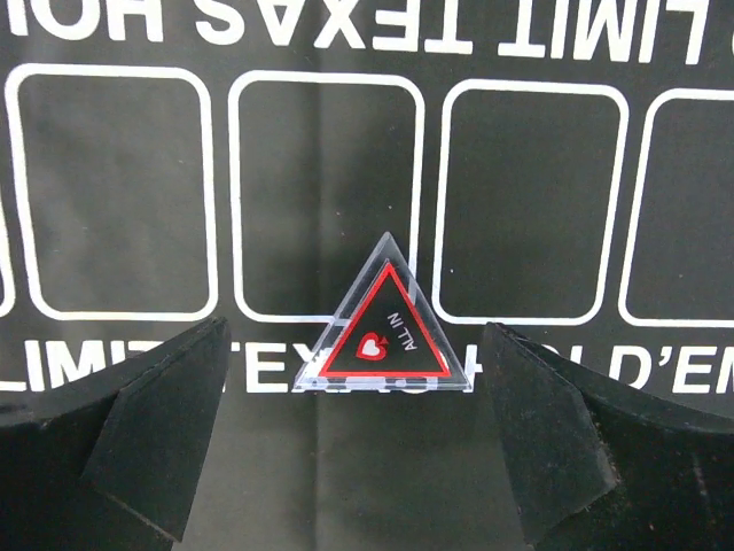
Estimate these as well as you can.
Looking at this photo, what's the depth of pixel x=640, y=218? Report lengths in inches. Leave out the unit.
7.1
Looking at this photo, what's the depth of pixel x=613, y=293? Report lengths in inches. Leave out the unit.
7.3
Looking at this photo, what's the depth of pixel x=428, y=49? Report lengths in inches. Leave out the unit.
6.4
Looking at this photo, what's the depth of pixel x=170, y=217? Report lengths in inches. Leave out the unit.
6.8
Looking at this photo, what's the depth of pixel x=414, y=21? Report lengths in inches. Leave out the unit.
6.3
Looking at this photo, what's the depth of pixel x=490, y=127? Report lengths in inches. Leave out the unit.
6.7
